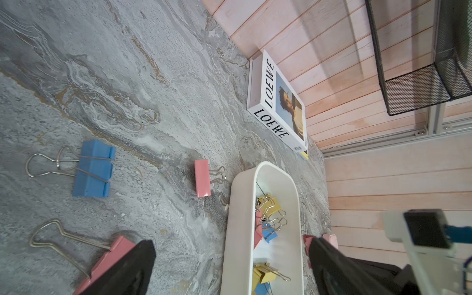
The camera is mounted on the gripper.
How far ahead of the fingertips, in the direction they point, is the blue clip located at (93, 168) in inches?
~2.7 inches
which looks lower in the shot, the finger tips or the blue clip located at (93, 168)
the finger tips
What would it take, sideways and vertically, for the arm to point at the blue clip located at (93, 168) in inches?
5.1 inches left, 0.2 inches up
